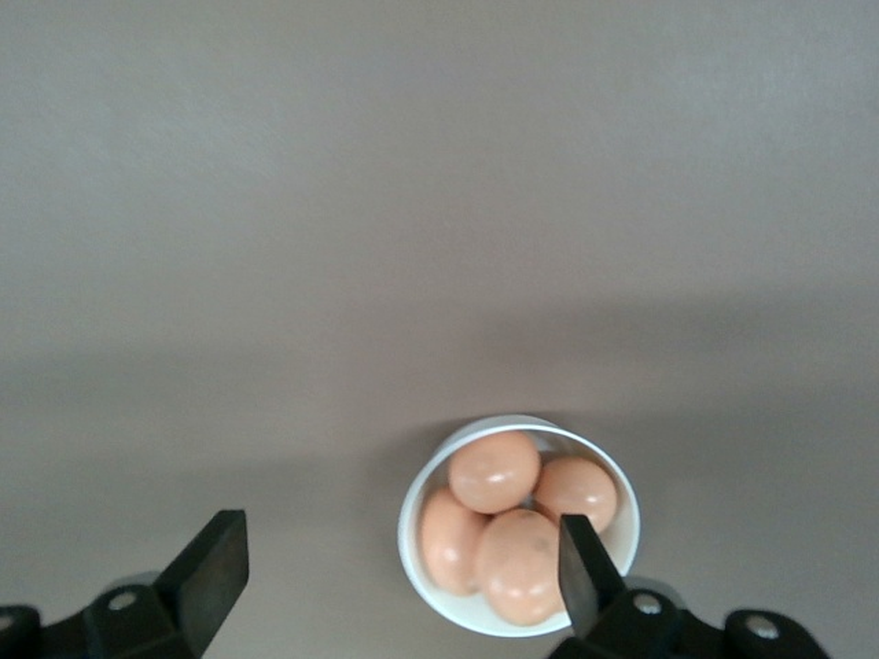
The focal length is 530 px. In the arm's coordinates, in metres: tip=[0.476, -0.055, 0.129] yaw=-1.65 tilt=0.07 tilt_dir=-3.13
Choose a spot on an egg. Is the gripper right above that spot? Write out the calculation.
Egg: pixel (496, 470)
Going straight down, the gripper lands at: (419, 395)
Error right in the picture ≈ 0.038 m
Error up in the picture ≈ -0.022 m
Picture right, in the arm's axes = (cos(yaw), sin(yaw)) = (cos(-1.65), sin(-1.65)) = (-0.079, -0.997)
Picture up, in the arm's axes = (-sin(yaw), cos(yaw)) = (0.997, -0.079)
Move = error right · picture right + error up · picture up = 0.038 · (-0.079, -0.997) + (-0.022) · (0.997, -0.079) = (-0.025, -0.036) m
Target = tip + move = (0.476, -0.055) + (-0.025, -0.036) = (0.451, -0.091) m
Distance to move = √((-0.025)² + (-0.036)²) = 0.044 m
Lined up (within 0.02 m)? 0.044 ≥ 0.02, so no
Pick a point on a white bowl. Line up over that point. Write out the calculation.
White bowl: pixel (471, 611)
Going straight down, the gripper lands at: (419, 395)
Error right in the picture ≈ 0.026 m
Error up in the picture ≈ -0.103 m
Picture right, in the arm's axes = (cos(yaw), sin(yaw)) = (cos(-1.65), sin(-1.65)) = (-0.079, -0.997)
Picture up, in the arm's axes = (-sin(yaw), cos(yaw)) = (0.997, -0.079)
Move = error right · picture right + error up · picture up = 0.026 · (-0.079, -0.997) + (-0.103) · (0.997, -0.079) = (-0.105, -0.018) m
Target = tip + move = (0.476, -0.055) + (-0.105, -0.018) = (0.371, -0.073) m
Distance to move = √((-0.105)² + (-0.018)²) = 0.107 m
Lined up before moving (within 0.02 m)? 0.107 ≥ 0.02, so no
